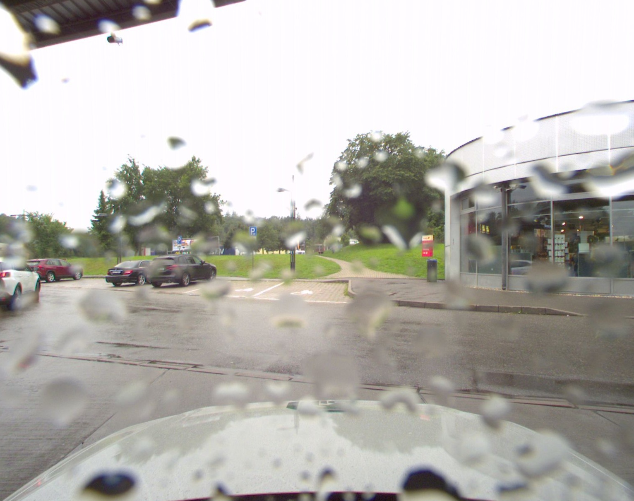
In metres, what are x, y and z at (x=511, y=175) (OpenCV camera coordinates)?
(6.45, -2.46, 13.37)

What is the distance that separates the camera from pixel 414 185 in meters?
45.0

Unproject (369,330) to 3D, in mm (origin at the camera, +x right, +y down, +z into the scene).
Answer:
(1010, 1508, 7729)

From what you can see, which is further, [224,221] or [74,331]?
[224,221]

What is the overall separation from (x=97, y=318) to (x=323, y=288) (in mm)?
9179

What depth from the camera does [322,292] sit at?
1571cm

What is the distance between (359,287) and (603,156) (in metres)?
8.48

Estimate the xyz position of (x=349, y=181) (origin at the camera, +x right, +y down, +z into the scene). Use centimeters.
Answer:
(336, -708, 4210)

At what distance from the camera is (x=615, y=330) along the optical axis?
24.8 ft

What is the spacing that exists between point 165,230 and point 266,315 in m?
55.2

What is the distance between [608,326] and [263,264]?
23.0 meters

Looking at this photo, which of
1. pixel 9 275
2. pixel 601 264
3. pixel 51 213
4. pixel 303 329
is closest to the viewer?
pixel 303 329

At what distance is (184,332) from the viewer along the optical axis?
7.89 m

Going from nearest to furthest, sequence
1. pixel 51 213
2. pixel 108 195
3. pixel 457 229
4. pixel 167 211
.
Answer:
pixel 457 229
pixel 108 195
pixel 167 211
pixel 51 213

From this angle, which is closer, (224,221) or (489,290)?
(489,290)

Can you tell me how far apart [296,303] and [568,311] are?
7.09m

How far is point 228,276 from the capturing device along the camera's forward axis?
25.7 m

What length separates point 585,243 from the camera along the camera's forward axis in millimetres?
12238

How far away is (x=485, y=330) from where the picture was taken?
7.73 m

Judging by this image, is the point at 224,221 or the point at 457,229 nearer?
the point at 457,229

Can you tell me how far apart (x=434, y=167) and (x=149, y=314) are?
3873 centimetres

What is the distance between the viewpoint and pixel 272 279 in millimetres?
22455

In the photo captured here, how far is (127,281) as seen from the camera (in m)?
21.8
